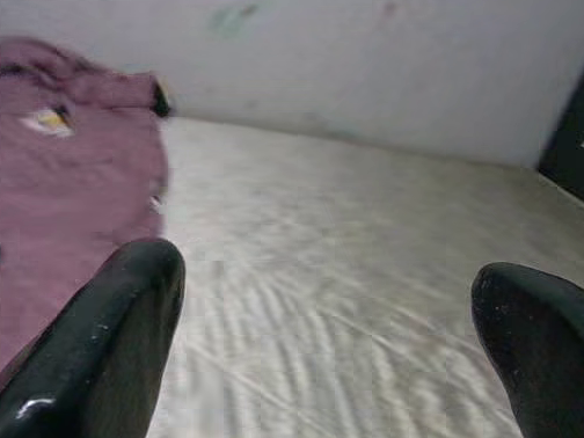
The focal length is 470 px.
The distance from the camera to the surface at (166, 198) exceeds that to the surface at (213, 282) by 184 mm.
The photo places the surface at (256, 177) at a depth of 1044 mm.
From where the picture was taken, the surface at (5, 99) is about 995 mm away.
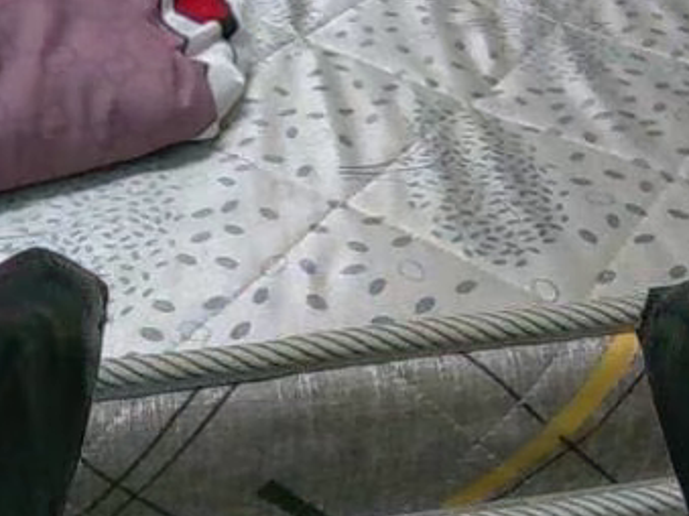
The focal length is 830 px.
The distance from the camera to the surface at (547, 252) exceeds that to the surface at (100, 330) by 211 mm.
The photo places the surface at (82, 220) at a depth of 309 mm.
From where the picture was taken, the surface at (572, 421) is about 284 mm away.
